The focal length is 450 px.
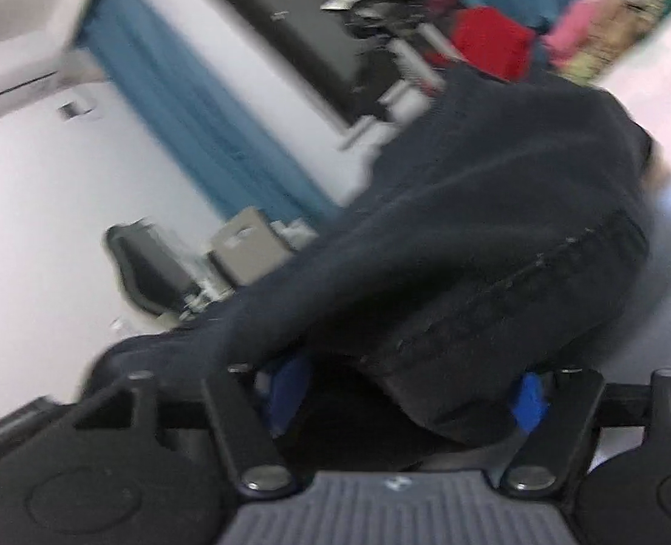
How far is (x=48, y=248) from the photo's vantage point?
1779 mm

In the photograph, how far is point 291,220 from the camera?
2.335m

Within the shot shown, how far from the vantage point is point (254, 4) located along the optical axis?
1.960 metres

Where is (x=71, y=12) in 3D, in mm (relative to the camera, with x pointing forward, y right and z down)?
(2012, -1624, -1475)

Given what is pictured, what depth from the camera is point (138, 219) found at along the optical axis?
84.72 inches

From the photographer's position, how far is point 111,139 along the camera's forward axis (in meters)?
2.233

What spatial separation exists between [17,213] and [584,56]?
2.333m

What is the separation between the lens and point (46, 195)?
6.115 feet

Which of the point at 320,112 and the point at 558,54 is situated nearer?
the point at 558,54

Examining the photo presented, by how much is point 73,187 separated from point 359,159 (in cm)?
144.8

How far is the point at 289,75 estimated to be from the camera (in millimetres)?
2006

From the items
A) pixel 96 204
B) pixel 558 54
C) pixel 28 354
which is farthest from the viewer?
pixel 96 204

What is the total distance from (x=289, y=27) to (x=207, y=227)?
113.2cm

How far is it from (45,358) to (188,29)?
5.732 feet

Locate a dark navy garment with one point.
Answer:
(484, 240)

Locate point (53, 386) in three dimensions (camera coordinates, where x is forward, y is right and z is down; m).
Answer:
(1.549, -1.164, 0.463)

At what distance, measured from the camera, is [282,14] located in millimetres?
1938
